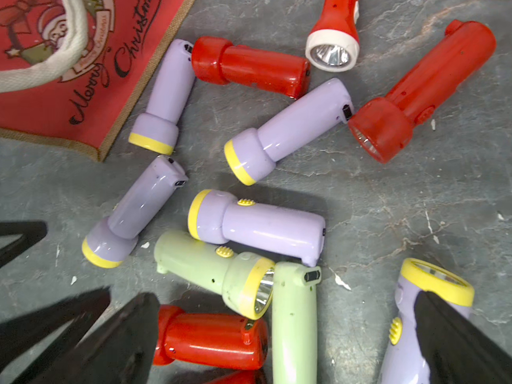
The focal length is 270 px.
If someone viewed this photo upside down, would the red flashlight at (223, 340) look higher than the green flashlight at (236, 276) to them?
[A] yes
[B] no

[A]

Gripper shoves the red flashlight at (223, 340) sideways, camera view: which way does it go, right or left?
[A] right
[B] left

[B]

